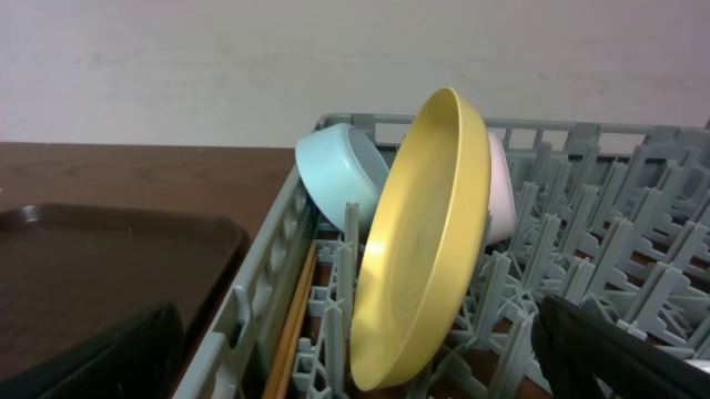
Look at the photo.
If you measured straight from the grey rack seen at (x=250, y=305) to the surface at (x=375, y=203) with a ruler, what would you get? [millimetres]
Roughly 154 millimetres.
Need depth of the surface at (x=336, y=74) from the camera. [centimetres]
I'd say 55.2 centimetres.
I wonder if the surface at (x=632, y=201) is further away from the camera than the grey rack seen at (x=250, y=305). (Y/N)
Y.
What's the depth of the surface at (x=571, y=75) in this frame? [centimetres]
54.7 centimetres.
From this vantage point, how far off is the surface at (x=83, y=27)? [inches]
I'd say 20.8 inches.
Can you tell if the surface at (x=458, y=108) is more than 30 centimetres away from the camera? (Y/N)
N.
